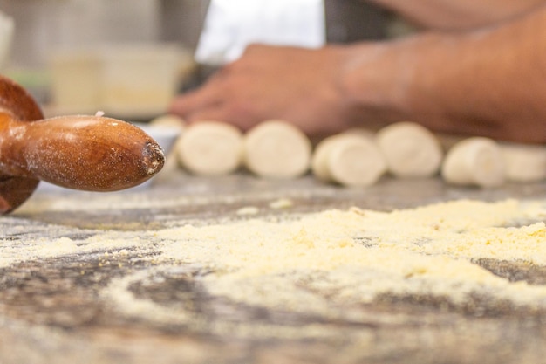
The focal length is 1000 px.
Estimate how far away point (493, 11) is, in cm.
82.4
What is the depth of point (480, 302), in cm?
48.2
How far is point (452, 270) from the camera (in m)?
0.506
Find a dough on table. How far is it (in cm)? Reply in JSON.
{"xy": [348, 160], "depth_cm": 78.5}
